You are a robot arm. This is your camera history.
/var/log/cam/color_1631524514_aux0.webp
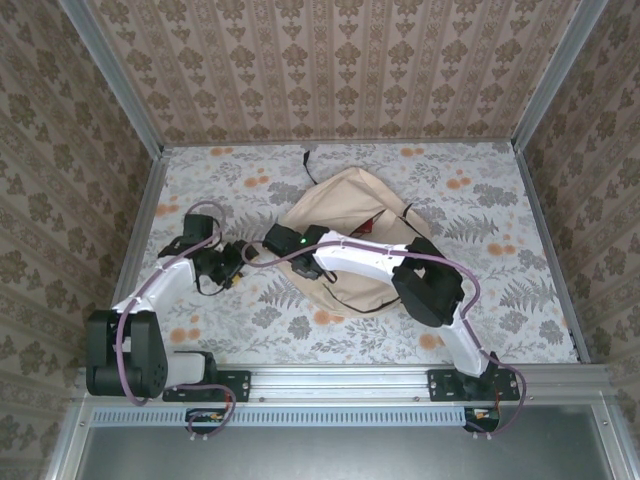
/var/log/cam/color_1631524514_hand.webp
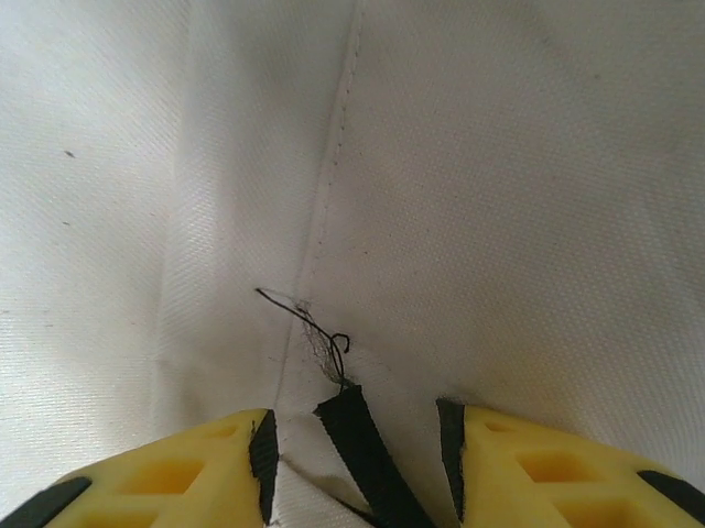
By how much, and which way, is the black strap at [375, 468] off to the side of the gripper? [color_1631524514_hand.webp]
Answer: Right 0.3cm.
